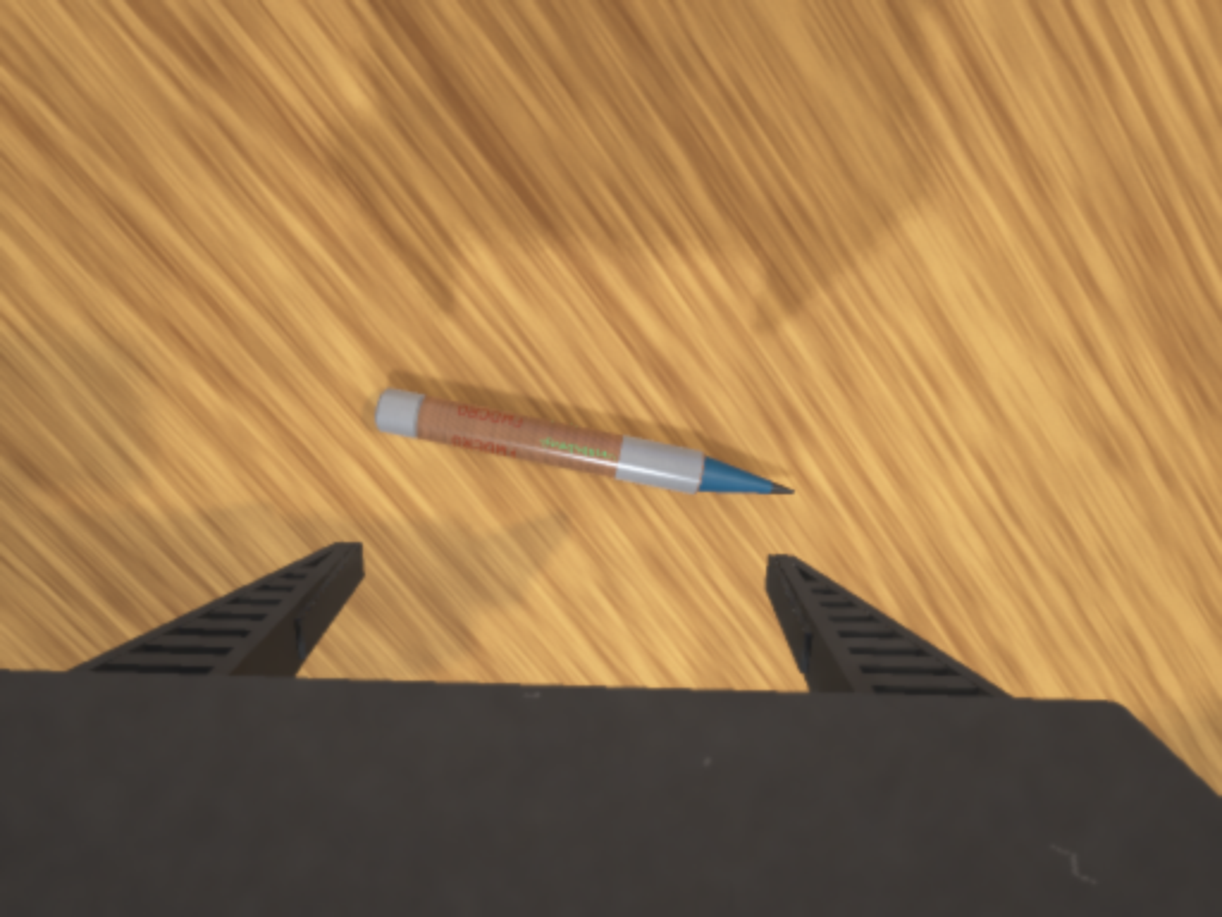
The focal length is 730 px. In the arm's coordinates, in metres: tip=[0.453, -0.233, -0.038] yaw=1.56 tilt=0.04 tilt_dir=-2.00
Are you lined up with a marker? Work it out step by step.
Marker: at (562, 445)
Spot straight below the gripper: (587, 465)
Gap right in the picture ≈ -0.007 m
Gap up in the picture ≈ 0.005 m
Picture right, in the arm's axes = (cos(yaw), sin(yaw)) = (cos(1.56), sin(1.56)) = (0.011, 1.000)
Picture up, in the arm's axes = (-sin(yaw), cos(yaw)) = (-1.000, 0.011)
Move = gap right * picture right + gap up * picture up = -0.007 * (0.011, 1.000) + 0.005 * (-1.000, 0.011) = (-0.005, -0.007) m
New position = tip + move = (0.453, -0.233) + (-0.005, -0.007) = (0.448, -0.240) m
Distance to move = sqrt((-0.005)^2 + (-0.007)^2) = 0.009 m
Lined up (within 0.02 m)? 0.009 < 0.02, so yes
